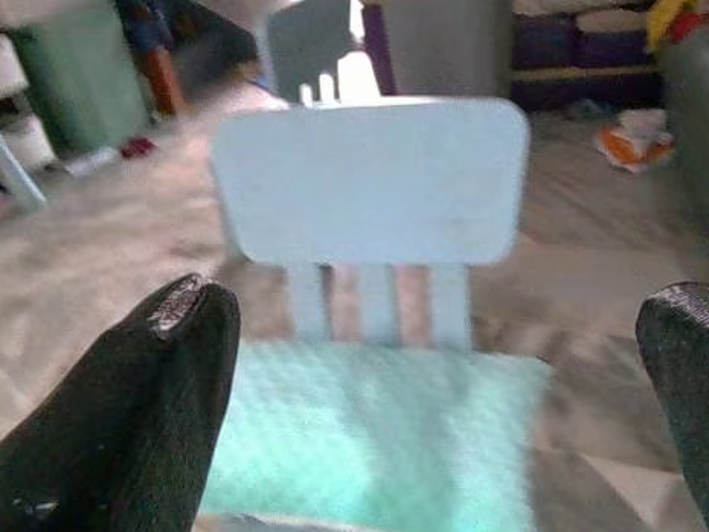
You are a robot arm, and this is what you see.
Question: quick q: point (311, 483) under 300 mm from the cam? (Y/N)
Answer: N

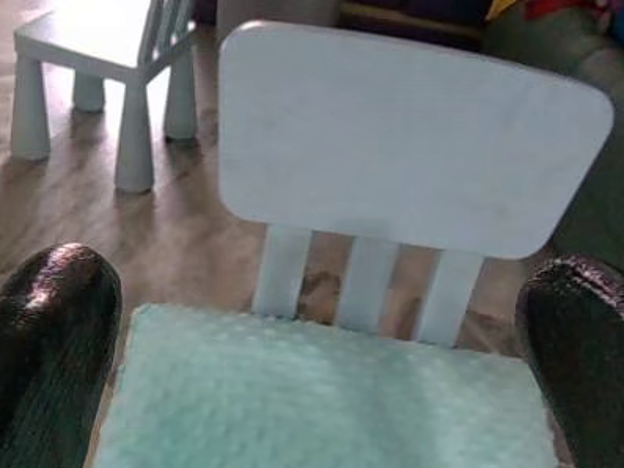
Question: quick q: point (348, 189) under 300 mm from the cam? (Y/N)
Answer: N

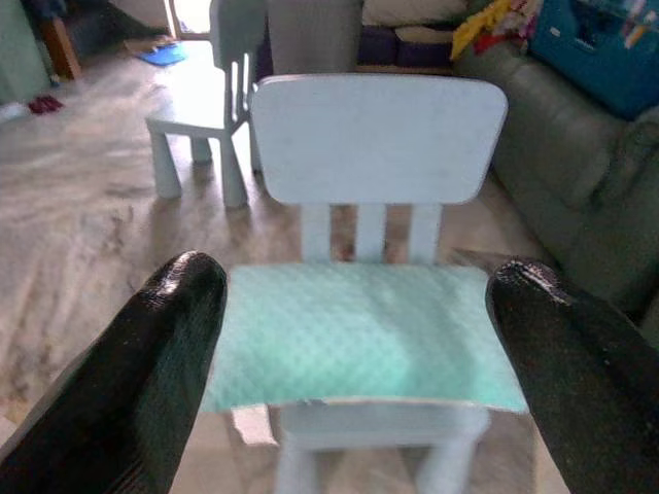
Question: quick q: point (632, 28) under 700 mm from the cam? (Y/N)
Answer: N

